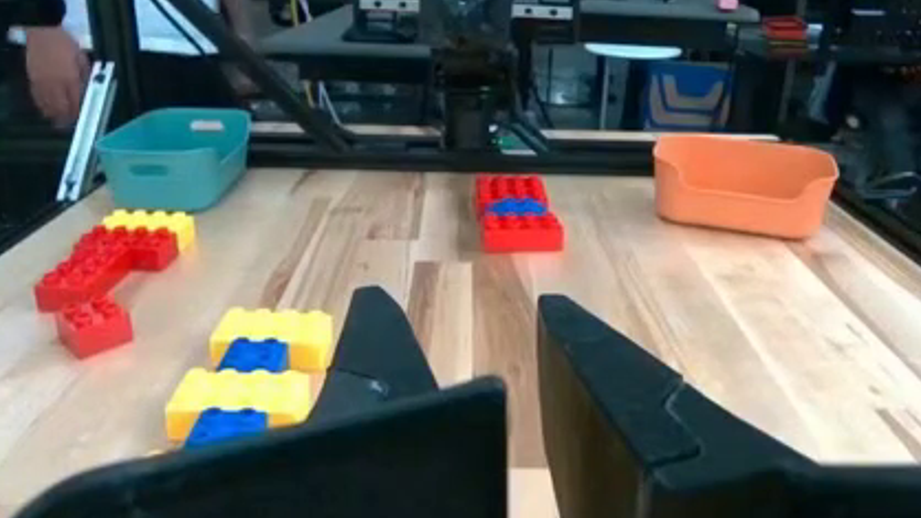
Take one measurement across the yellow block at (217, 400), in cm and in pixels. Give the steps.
Actual size: about 6.9 cm
Edge pixels: (165, 410), (308, 385)
Apparent size = sqrt((308 - 165)^2 + (410 - 385)^2) = 145 px
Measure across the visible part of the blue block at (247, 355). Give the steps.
Actual size: about 3.3 cm
Edge pixels: (225, 355), (287, 355)
Apparent size = 287 - 225 = 62 px
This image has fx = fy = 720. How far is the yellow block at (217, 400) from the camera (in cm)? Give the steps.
Depth = focal length * actual size / apparent size = 720 * 6.9 / 145 = 34.3 cm
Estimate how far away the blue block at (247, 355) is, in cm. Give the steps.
Depth = focal length * actual size / apparent size = 720 * 3.3 / 62 = 38.3 cm
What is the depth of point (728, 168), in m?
0.674
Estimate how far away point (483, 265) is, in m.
0.555
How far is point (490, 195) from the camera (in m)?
0.640
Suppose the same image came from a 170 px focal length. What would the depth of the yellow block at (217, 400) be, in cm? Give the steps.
Depth = focal length * actual size / apparent size = 170 * 6.9 / 145 = 8.1 cm
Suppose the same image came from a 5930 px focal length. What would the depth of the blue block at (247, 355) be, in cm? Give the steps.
Depth = focal length * actual size / apparent size = 5930 * 3.3 / 62 = 315.6 cm
